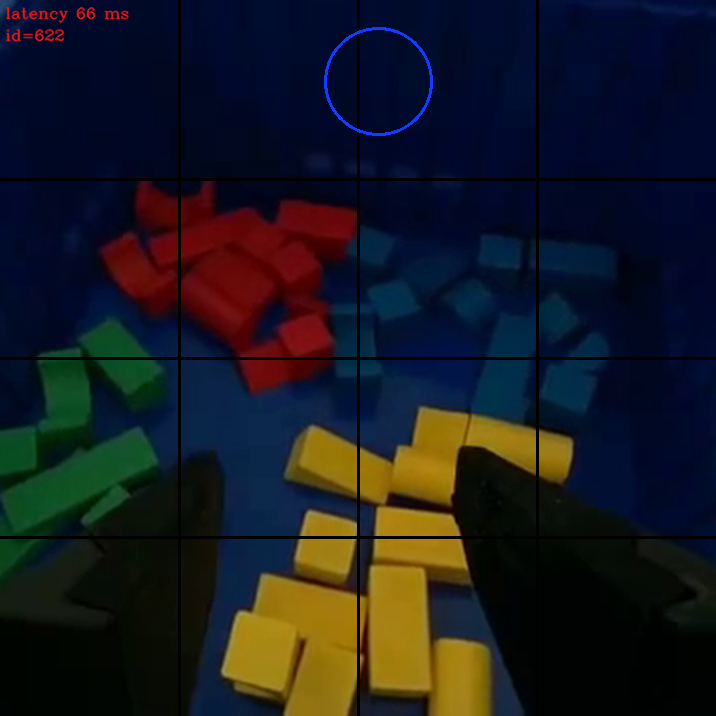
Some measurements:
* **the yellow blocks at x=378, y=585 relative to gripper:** Right 1.5 inches / down 6.7 inches / forward 7.1 inches.
